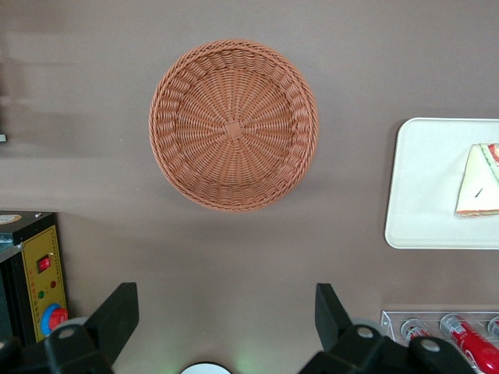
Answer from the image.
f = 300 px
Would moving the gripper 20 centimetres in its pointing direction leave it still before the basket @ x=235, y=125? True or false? true
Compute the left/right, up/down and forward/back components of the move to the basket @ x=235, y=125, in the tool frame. left by 1.6 centimetres; up by 10.5 centimetres; forward by 42.1 centimetres
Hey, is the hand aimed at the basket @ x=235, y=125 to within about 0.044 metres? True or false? false
